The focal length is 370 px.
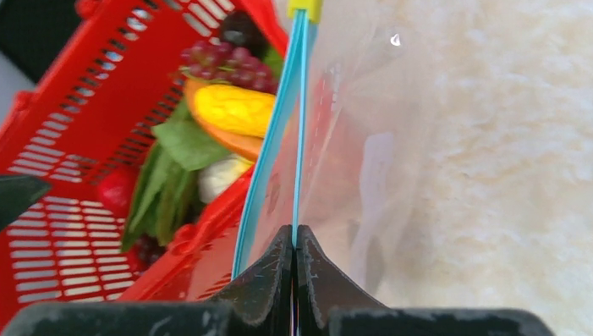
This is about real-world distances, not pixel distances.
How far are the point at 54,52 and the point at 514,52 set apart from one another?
0.81 meters

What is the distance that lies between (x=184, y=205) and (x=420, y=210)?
29.3 cm

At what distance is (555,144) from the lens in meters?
0.36

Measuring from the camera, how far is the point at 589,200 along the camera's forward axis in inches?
13.17

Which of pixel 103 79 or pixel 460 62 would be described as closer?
pixel 460 62

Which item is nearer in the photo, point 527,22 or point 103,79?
point 527,22

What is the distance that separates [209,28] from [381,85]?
23.1 centimetres

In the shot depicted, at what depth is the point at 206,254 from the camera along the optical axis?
290mm

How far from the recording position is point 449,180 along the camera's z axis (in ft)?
1.32

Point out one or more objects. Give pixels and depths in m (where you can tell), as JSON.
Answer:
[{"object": "zip-top bag", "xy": [387, 144], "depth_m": 0.407}, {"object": "zipper", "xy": [298, 144]}]

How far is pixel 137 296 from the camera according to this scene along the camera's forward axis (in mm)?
278

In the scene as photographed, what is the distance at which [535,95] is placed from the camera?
0.38m

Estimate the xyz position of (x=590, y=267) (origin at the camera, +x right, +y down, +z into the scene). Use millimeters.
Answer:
(271, 92, 323)

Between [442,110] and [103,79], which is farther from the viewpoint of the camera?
[103,79]

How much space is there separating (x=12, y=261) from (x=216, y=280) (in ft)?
0.86

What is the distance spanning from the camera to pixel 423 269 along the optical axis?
1.308 feet

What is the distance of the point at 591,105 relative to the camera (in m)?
0.35

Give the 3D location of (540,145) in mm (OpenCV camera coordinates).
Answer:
(249, -22, 365)
